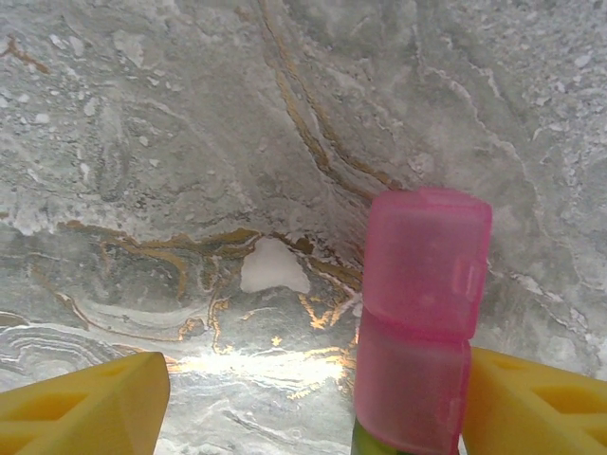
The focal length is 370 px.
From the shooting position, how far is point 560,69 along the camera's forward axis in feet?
0.322

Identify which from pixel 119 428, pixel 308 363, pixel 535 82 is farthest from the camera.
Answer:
pixel 308 363

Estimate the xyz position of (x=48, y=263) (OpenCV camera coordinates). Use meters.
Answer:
(-0.083, 0.012, 0.119)

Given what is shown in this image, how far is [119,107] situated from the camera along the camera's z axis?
0.108 m

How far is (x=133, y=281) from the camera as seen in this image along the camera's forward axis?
11.8cm

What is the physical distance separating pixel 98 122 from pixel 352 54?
3.01 inches

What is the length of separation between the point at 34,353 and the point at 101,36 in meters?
0.105

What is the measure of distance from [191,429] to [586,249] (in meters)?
0.138

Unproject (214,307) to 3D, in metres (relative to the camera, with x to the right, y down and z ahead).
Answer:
(-0.029, 0.025, 0.118)

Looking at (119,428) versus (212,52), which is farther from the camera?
(212,52)

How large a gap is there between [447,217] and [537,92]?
2.17 inches

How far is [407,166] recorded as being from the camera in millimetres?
106

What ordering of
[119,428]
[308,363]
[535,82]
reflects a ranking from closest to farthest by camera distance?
[119,428] → [535,82] → [308,363]

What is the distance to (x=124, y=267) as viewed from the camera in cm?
11.7

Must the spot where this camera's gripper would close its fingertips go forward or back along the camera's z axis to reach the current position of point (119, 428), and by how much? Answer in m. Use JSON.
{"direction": "back", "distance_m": 0.022}

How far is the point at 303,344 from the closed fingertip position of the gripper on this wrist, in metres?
0.025

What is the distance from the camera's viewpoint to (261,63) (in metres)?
0.103

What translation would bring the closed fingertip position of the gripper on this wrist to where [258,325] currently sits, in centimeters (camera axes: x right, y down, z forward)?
(-1.6, -0.4, 2.5)

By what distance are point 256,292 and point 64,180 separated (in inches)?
2.69

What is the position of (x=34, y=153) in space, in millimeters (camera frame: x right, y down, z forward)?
(-83, -23, 112)

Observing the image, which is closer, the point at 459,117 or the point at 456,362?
the point at 456,362

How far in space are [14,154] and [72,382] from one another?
78 mm

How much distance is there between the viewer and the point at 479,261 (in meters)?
0.074

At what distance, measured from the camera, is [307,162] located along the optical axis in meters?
0.107

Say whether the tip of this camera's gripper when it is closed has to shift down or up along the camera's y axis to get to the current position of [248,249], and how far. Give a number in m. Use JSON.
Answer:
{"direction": "up", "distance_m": 0.029}

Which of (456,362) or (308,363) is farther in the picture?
(308,363)

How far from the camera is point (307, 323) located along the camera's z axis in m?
0.117
